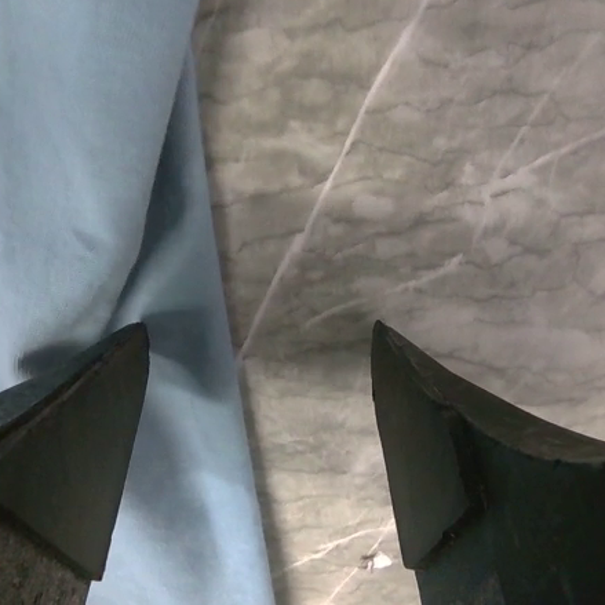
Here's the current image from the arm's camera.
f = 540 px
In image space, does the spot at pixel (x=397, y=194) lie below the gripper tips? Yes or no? No.
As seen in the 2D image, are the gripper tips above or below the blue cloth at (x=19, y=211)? In the 2D image, the gripper tips are below the blue cloth at (x=19, y=211).
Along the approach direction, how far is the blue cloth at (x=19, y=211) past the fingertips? It's 0.011 m.
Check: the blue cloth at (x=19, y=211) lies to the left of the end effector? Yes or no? yes
